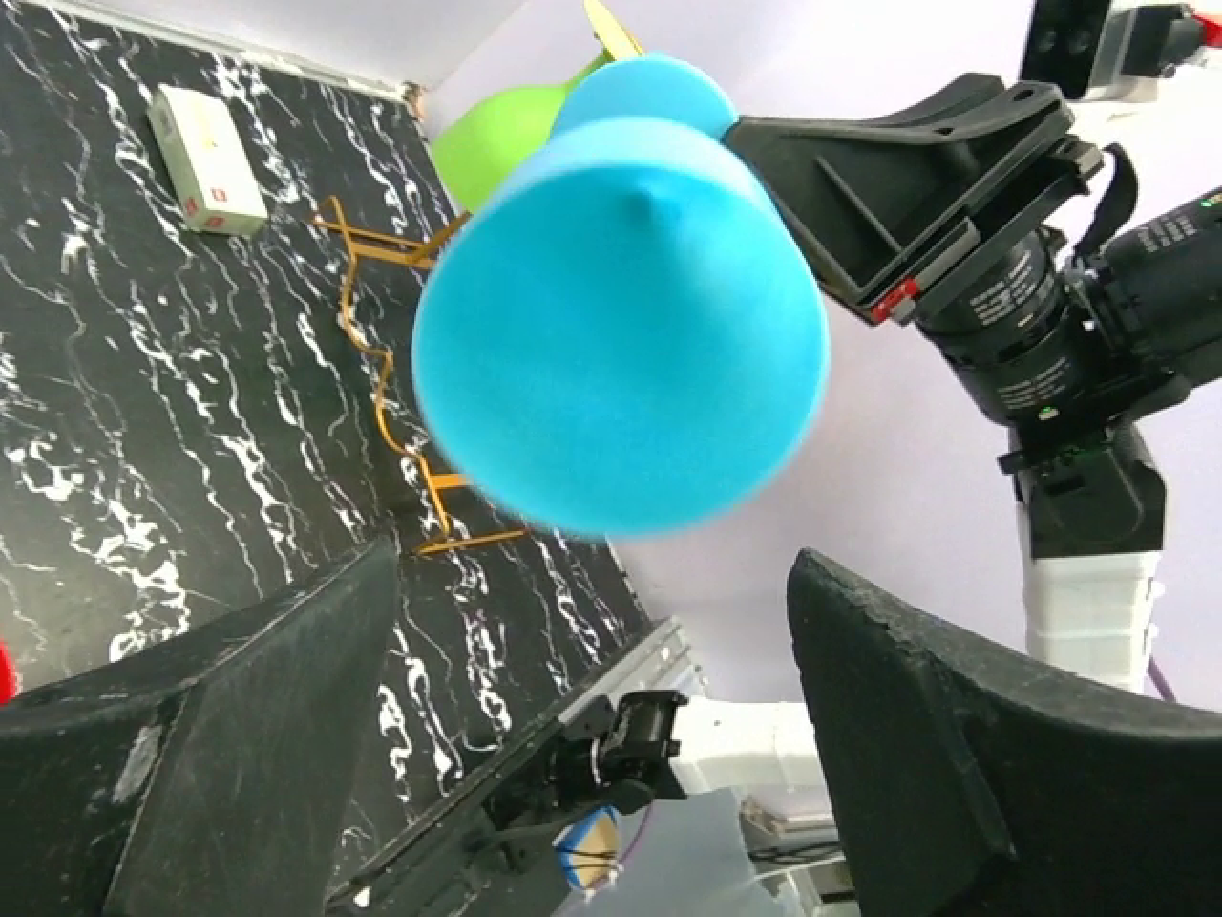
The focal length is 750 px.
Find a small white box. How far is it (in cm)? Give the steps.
Location: (218, 191)
Edges: (181, 89), (232, 233)
Span in the image = sqrt((232 - 181)^2 + (233 - 89)^2) = 153 px
Actual span: about 12.1 cm
Depth = focal length * actual span / span in the image = 750 * 12.1 / 153 = 59.3 cm
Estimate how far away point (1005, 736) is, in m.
0.070
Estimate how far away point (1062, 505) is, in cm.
34.7
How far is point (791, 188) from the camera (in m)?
0.276
